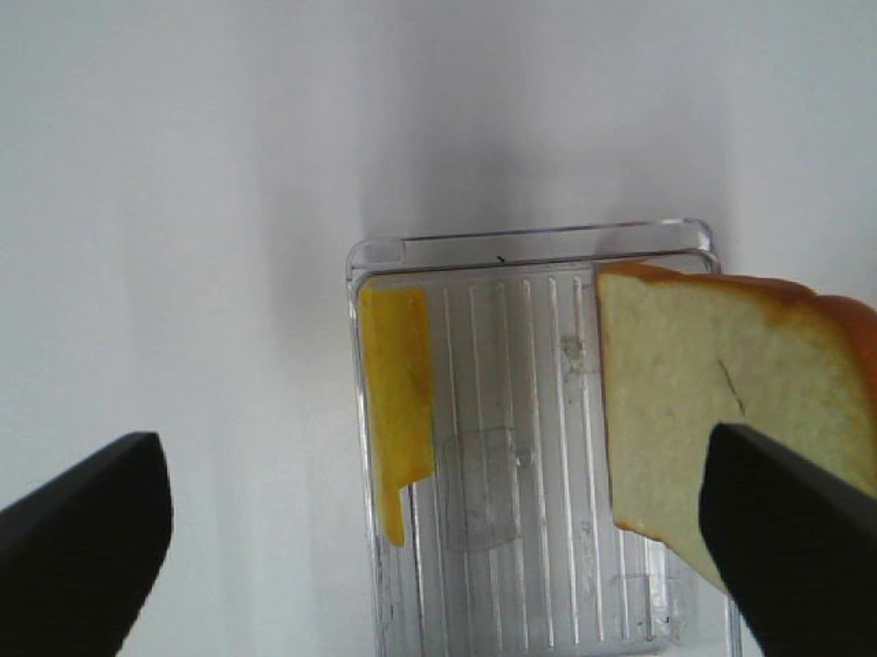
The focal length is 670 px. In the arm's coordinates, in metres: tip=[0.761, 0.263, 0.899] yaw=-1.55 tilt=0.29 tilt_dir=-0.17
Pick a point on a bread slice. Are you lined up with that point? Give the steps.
Bread slice: at (705, 349)
Going straight down, the gripper lands at: (406, 348)
Error right in the image ≈ 0.094 m
Error up in the image ≈ 0.009 m
Image right, in the arm's axes = (cos(yaw), sin(yaw)) = (cos(-1.55), sin(-1.55)) = (0.021, -1.000)
Image up, in the arm's axes = (-sin(yaw), cos(yaw)) = (1.000, 0.021)
Move = error right × image right + error up × image up = 0.094 × (0.021, -1.000) + 0.009 × (1.000, 0.021) = (0.011, -0.094) m
Goal = tip + move = (0.761, 0.263) + (0.011, -0.094) = (0.772, 0.169) m
Distance to move = √(0.011² + (-0.094)²) = 0.095 m
Lined up (within 0.02 m)? 0.095 ≥ 0.02, so no
